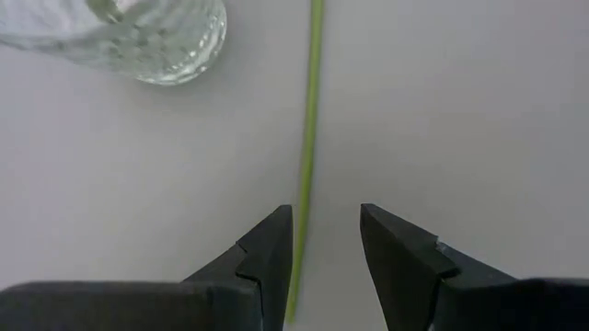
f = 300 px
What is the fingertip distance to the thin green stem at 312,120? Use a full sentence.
The separation between the fingertips and the thin green stem at 312,120 measures 55 mm.
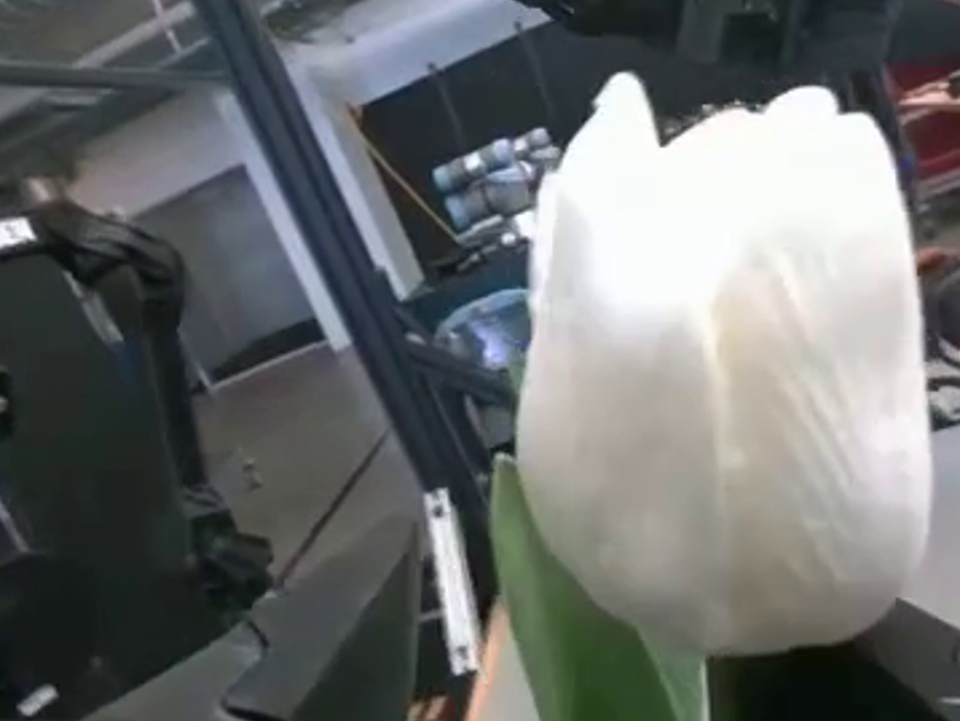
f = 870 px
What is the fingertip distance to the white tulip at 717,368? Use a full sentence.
The separation between the fingertips and the white tulip at 717,368 measures 46 mm.
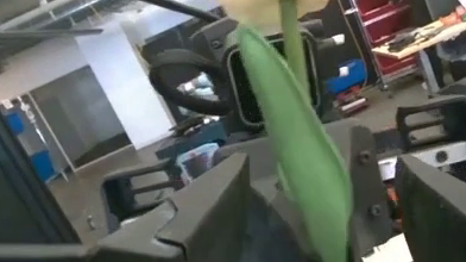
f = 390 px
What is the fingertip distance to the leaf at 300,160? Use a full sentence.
The separation between the fingertips and the leaf at 300,160 measures 13 mm.
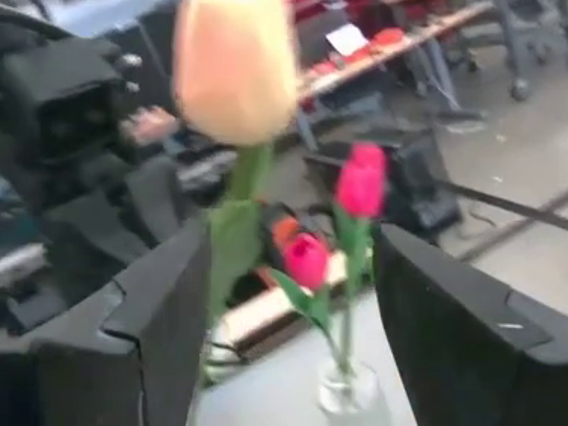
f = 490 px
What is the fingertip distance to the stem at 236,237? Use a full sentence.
The separation between the fingertips and the stem at 236,237 measures 57 mm.
